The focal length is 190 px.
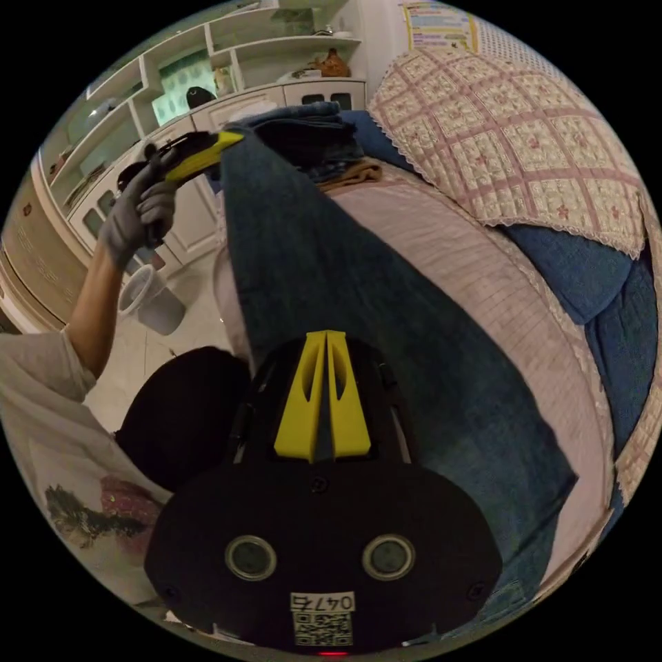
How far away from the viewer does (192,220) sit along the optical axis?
49.02 inches

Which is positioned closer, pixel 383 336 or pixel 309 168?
pixel 383 336

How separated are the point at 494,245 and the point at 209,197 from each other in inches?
74.43

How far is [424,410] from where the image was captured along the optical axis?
0.867 feet

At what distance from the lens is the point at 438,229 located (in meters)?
0.453

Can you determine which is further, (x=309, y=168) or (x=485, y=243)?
(x=309, y=168)

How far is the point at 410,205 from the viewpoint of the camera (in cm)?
51.2

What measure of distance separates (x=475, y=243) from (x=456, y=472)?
1.836ft

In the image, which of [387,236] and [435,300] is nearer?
[435,300]

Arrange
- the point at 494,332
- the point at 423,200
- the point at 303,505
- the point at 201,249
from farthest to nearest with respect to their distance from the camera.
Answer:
1. the point at 201,249
2. the point at 423,200
3. the point at 494,332
4. the point at 303,505

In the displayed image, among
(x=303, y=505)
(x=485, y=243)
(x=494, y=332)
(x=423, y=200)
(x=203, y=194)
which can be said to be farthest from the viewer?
(x=203, y=194)

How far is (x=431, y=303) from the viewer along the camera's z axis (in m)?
0.341

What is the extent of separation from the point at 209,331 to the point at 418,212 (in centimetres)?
143.3

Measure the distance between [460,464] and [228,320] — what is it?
1.672 feet

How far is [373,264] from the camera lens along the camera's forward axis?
1.252ft

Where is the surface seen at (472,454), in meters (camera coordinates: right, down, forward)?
(0.221, 0.190, 0.223)

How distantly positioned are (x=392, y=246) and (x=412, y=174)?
22.64 inches

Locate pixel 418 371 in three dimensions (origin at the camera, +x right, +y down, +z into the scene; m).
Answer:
(0.140, 0.061, 0.292)

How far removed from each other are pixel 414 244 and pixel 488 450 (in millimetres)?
465

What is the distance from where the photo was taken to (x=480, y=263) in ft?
1.280

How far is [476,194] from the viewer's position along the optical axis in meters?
0.417

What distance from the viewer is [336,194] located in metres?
0.562

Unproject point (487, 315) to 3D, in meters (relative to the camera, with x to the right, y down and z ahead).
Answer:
(0.324, -0.039, 0.328)
